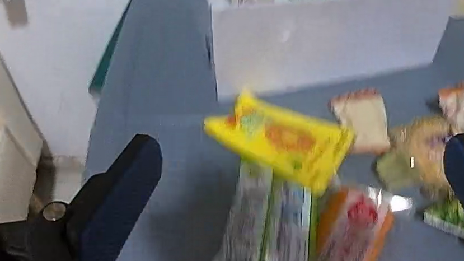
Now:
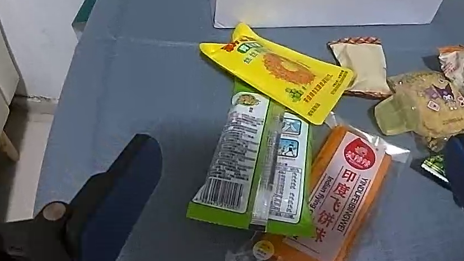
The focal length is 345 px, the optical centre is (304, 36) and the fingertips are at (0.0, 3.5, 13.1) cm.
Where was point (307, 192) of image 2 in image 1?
[313, 257]
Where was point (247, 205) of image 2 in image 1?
out of view
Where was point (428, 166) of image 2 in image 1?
[430, 213]
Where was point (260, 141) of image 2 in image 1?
[267, 213]
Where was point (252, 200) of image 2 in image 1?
out of view
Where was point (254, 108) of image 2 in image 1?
[260, 180]
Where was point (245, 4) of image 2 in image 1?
[246, 73]
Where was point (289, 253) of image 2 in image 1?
out of view
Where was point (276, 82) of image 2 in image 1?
[278, 153]
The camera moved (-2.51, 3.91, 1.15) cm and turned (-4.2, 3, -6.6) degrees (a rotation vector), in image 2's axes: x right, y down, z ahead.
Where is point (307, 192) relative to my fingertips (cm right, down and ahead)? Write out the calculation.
Same point in image 1: (313, 257)
Lens distortion: too large to triangulate
Estimated depth ~ 20.7 cm
Right of the camera ~ 0.2 cm
Down from the camera ~ 10.1 cm
Offset = (right, down, depth) - fingertips = (0.2, 10.1, 20.7) - (0.0, 3.5, 13.1) = (0.2, 6.6, 7.6) cm
Between the fingers? no
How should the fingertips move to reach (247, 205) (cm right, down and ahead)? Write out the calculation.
Same point in image 1: out of view, so can't triangulate
Estimated depth ~ 19.2 cm
Right of the camera ~ -3.5 cm
Down from the camera ~ 10.4 cm
Offset = (right, down, depth) - fingertips = (-3.5, 10.4, 19.2) - (0.0, 3.5, 13.1) = (-3.5, 6.9, 6.1) cm
Between the fingers? no
